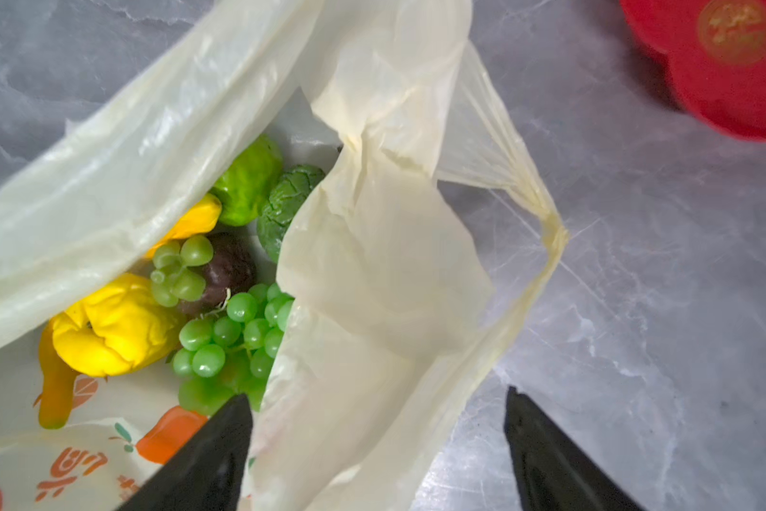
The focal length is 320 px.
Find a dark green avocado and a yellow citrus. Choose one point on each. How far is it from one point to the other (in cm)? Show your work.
Dark green avocado: pixel (288, 203), depth ≈ 22.3 cm
Yellow citrus: pixel (115, 333), depth ≈ 20.1 cm
Difference across the image ≈ 12.9 cm
Depth difference = 22.3 − 20.1 = 2.2 cm
Straight-line distance = √(difference across the image² + depth difference²) = √(12.9² + 2.2²) = 13.1 cm
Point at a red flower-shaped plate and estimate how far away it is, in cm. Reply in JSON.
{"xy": [731, 39], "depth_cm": 26.9}
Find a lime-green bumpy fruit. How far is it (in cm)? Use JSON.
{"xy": [249, 185], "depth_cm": 22.0}
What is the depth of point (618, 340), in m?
0.24
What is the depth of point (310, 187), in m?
0.23
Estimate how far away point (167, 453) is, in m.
0.20
